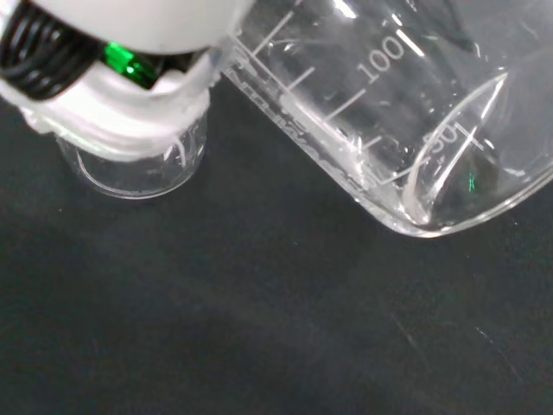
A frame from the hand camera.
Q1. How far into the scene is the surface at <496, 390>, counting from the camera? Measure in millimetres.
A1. 224 millimetres

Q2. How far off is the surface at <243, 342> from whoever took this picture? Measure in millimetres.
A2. 215 millimetres

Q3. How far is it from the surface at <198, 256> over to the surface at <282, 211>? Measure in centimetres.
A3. 4.4 centimetres

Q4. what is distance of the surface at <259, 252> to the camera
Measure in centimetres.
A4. 23.3 centimetres

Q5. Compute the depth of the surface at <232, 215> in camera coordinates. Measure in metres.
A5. 0.239 metres

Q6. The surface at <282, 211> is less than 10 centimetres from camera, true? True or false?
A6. False

